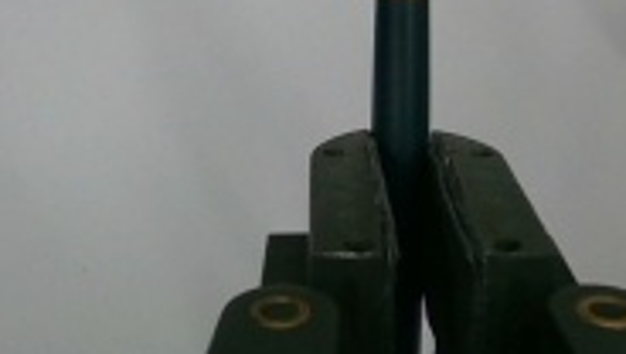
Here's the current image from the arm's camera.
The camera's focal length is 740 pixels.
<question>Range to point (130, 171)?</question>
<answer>7.1 inches.</answer>
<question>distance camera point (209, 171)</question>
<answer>7.1 inches.</answer>
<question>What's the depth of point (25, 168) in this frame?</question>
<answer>7.0 inches.</answer>
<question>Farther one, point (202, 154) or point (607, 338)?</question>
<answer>Point (202, 154).</answer>
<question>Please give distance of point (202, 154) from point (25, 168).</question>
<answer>1.6 inches.</answer>
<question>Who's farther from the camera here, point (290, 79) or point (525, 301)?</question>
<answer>Point (290, 79).</answer>
